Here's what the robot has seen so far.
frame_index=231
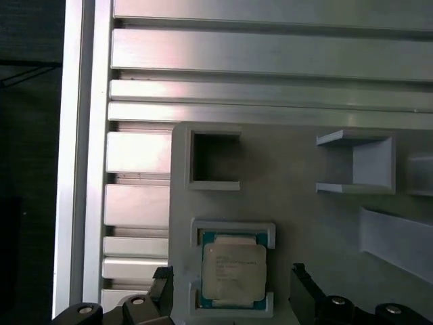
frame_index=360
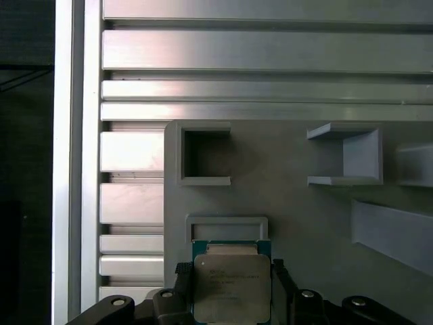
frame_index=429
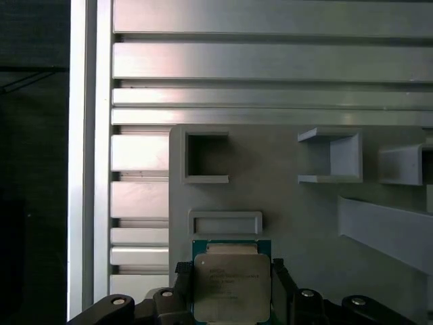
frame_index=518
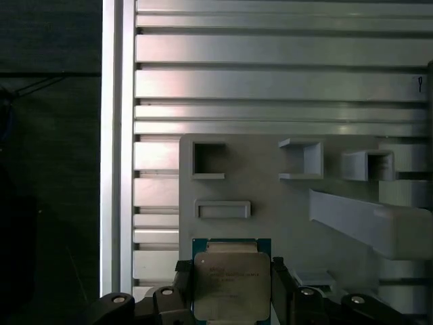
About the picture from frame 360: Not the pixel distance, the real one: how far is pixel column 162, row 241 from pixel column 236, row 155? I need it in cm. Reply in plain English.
Straight-line distance, pixel column 162, row 241 to pixel column 236, row 155: 8.7 cm.
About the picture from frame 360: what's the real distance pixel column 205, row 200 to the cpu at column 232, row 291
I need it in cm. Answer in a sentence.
The segment joining pixel column 205, row 200 and the cpu at column 232, row 291 has a length of 7.4 cm.
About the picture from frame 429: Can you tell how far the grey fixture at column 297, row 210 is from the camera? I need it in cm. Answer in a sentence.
The distance between the lens and the grey fixture at column 297, row 210 is 22.4 cm.
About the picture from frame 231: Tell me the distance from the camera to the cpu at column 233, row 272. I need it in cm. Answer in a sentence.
The camera is separated from the cpu at column 233, row 272 by 18.1 cm.
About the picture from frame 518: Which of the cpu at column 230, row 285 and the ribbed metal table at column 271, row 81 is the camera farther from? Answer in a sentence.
Between the ribbed metal table at column 271, row 81 and the cpu at column 230, row 285, the one that lies farther from the camera is the ribbed metal table.
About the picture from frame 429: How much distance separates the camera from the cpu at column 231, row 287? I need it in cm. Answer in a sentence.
The depth of the cpu at column 231, row 287 is 14.6 cm.
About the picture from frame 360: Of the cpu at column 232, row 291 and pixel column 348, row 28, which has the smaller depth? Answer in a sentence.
Comparing how far the cpu at column 232, row 291 and pixel column 348, row 28 are from the camera, the nearer is the cpu at column 232, row 291.
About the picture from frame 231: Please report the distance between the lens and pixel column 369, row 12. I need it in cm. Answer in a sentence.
The image puts pixel column 369, row 12 at a depth of 20.8 cm.
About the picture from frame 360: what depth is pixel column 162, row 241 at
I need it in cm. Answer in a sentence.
Measured from the camera, pixel column 162, row 241 is 20.6 cm away.
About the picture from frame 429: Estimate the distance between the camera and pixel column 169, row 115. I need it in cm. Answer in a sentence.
The camera's distance to pixel column 169, row 115 comes out to 23.1 cm.
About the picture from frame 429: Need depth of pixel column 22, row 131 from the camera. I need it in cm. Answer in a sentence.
Pixel column 22, row 131 appears at a camera distance of 108.4 cm.
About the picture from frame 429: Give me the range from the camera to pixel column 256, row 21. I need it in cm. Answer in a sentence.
Relative to the camera, pixel column 256, row 21 sits at a depth of 23.2 cm.
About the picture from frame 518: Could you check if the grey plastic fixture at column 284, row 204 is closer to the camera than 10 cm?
No.
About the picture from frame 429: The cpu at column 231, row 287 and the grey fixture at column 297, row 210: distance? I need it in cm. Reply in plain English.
Straight-line distance, the cpu at column 231, row 287 to the grey fixture at column 297, row 210: 10.2 cm.
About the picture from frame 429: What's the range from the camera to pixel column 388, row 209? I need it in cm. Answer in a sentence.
The camera's distance to pixel column 388, row 209 comes out to 16.3 cm.
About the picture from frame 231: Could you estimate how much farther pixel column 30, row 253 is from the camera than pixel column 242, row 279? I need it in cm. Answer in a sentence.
The additional distance from the camera to pixel column 30, row 253, beyond pixel column 242, row 279, is 85.6 cm.
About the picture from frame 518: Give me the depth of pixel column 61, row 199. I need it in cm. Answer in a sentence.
The distance from the camera to pixel column 61, row 199 is 113.0 cm.
